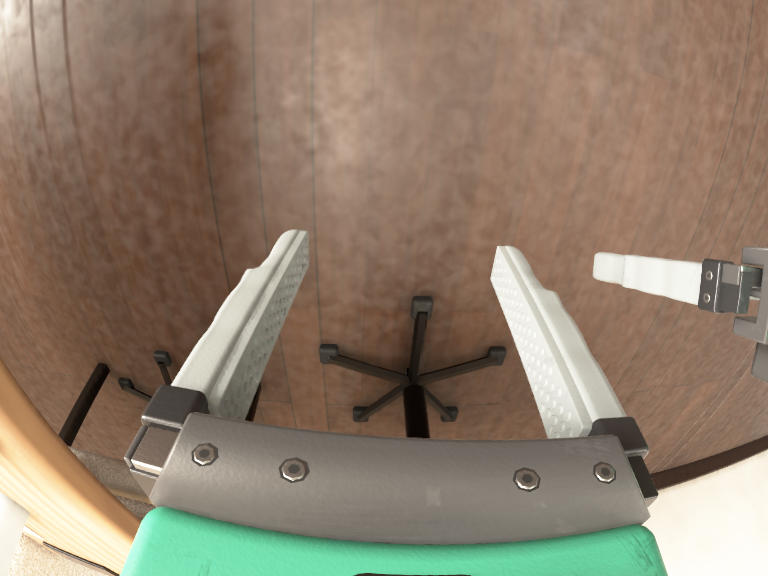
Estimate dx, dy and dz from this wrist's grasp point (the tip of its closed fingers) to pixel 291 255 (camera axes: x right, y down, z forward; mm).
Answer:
(-42, 2, -26)

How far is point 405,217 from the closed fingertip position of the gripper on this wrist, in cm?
79.3

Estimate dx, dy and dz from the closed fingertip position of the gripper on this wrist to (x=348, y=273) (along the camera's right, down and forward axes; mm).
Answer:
(-102, -24, 868)

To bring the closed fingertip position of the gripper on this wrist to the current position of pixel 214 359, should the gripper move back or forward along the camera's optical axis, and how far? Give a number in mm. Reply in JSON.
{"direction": "back", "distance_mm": 79}

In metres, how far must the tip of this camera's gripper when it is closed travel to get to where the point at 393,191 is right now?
0.766

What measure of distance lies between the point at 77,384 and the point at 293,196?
1400 mm

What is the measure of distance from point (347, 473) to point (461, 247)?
0.973 m

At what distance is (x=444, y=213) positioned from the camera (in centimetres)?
93.9

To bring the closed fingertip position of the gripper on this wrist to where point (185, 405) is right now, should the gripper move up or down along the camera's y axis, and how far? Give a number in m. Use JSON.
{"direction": "down", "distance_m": 0.039}

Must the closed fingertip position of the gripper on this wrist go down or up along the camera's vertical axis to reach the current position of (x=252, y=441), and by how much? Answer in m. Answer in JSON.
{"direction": "down", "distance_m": 0.040}

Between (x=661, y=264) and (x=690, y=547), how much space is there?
114.97 inches

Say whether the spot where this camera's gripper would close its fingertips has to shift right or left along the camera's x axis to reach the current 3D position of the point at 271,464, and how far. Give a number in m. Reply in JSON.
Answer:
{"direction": "left", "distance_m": 0.025}

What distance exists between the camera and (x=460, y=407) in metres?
1.397

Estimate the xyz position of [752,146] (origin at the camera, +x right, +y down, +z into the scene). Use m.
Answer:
(1.163, -0.447, 0.779)

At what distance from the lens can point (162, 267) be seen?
1.004m

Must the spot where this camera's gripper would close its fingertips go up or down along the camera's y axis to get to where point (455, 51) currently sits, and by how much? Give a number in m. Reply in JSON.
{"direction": "up", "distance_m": 0.485}

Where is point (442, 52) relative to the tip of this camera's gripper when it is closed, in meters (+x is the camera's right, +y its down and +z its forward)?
(0.115, -0.482, 0.545)

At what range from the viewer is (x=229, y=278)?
40.71 inches

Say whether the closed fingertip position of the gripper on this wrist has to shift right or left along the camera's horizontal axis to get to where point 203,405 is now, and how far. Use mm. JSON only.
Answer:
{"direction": "left", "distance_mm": 47}

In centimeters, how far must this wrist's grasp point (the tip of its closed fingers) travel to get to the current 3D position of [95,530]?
56.4
